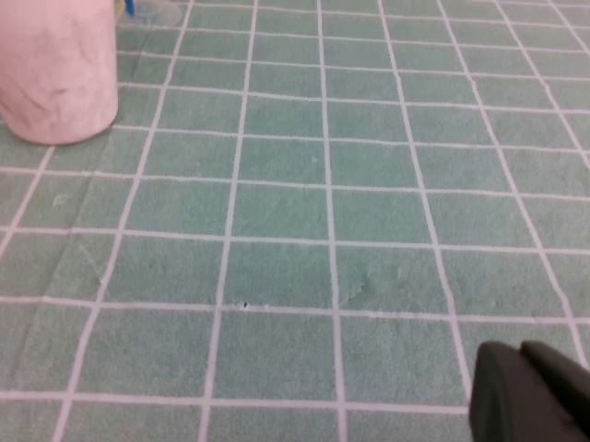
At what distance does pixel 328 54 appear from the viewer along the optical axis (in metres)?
0.39

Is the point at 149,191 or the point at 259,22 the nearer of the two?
the point at 149,191

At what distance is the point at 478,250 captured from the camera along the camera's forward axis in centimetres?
26.2

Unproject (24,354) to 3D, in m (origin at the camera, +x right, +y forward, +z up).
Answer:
(-0.099, 0.211, -0.047)

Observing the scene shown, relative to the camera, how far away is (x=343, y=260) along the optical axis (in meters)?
0.25

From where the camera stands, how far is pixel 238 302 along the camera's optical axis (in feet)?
0.77

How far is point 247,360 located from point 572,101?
281 mm

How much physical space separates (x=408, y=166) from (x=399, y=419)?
14.8 centimetres

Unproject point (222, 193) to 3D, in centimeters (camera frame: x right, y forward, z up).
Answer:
(-3.3, 28.0, 1.8)

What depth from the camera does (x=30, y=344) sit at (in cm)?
21.4

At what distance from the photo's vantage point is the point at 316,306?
0.767 feet

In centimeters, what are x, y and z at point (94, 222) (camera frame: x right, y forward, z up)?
(-9.0, 26.0, 0.3)

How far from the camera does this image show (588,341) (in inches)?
9.03

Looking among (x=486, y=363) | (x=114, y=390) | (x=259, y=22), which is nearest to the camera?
(x=486, y=363)

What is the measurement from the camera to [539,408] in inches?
3.37

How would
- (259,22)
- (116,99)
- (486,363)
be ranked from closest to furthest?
1. (486,363)
2. (116,99)
3. (259,22)

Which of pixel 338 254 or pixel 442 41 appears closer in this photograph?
pixel 338 254

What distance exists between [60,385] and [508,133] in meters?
0.27

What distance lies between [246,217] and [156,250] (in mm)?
46

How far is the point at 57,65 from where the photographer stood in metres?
0.26

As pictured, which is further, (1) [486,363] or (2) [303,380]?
(2) [303,380]

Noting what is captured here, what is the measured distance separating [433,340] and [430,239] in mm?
57

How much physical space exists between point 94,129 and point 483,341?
220 mm
